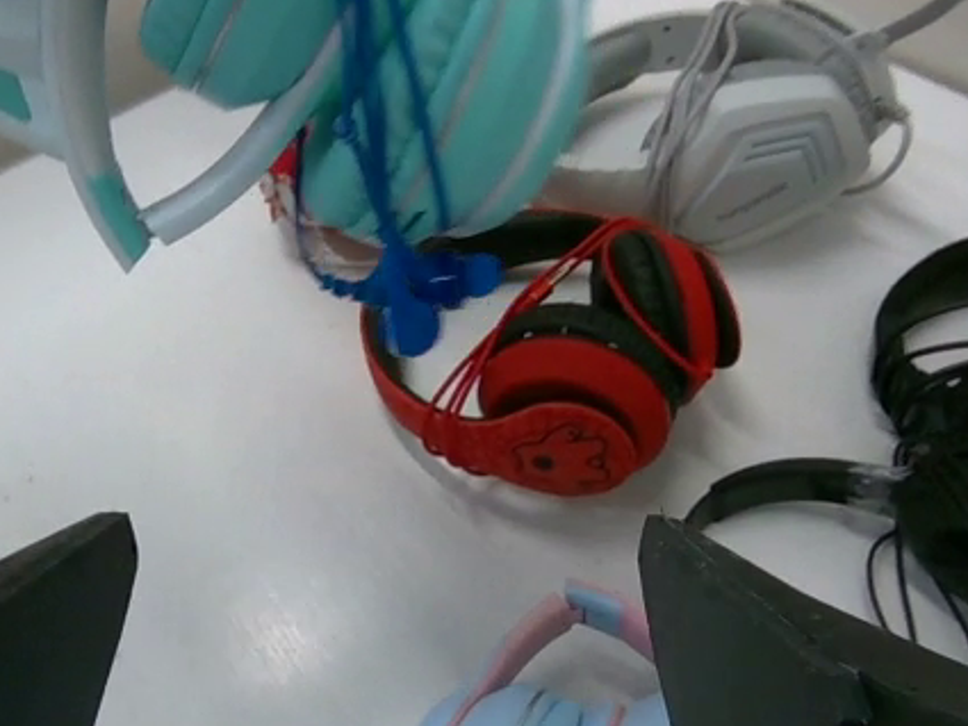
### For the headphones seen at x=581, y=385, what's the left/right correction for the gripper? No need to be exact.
right 7 cm

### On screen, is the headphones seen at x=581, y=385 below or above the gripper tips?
above

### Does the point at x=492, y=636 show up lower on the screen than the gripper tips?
yes

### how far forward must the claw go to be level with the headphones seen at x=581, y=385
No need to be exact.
approximately 17 cm

